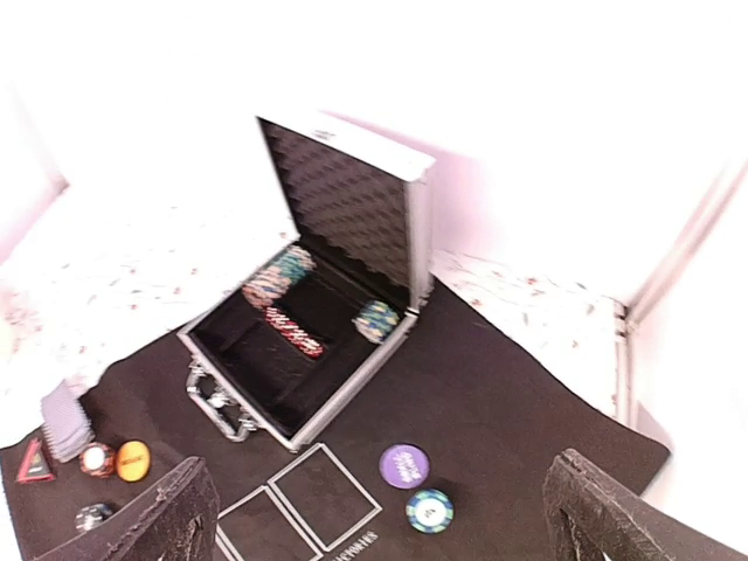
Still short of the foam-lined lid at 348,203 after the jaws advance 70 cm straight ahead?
No.
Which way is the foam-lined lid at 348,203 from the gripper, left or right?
left
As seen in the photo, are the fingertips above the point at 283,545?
Yes.
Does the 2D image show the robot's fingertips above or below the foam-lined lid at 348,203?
Below.
